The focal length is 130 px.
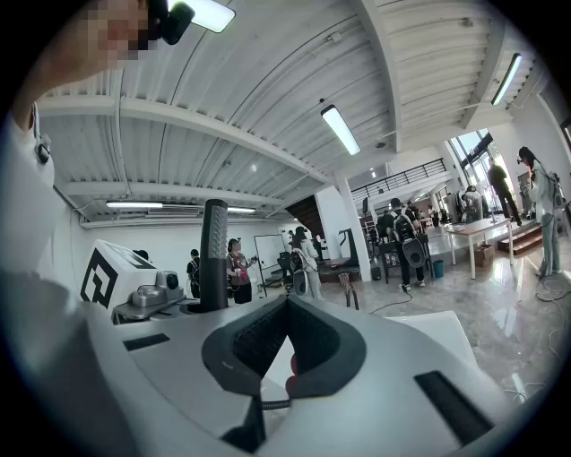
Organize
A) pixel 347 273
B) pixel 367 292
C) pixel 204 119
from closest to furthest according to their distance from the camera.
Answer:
1. pixel 204 119
2. pixel 367 292
3. pixel 347 273

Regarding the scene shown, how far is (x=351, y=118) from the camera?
1.580 metres

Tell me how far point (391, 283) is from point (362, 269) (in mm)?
755

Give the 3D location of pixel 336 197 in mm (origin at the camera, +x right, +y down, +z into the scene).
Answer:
(1552, -946, 3910)

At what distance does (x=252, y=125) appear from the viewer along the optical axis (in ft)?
4.993

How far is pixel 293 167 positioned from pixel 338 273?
2.708 m

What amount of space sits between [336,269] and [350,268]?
36.5 cm

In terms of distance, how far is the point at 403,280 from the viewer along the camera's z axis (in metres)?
1.794

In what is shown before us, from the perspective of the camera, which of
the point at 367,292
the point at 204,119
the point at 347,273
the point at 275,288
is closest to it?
the point at 204,119

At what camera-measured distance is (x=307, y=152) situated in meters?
2.338

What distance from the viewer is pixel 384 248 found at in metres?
2.321

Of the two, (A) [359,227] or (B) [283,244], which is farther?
(B) [283,244]

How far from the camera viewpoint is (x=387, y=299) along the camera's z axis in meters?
1.714

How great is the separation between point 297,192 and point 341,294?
2.985m

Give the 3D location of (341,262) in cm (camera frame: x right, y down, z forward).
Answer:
(147.6, 91.8, 337.5)

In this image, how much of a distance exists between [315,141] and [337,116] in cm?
84.8

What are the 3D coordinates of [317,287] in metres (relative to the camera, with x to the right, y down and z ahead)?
(0.588, 1.075, 2.317)

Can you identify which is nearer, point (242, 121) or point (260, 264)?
point (242, 121)

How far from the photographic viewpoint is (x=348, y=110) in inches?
56.14

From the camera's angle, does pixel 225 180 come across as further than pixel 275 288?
No

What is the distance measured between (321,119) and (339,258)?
3.370 m

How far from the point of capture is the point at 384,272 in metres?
2.848

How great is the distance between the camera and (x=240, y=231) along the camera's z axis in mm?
4534
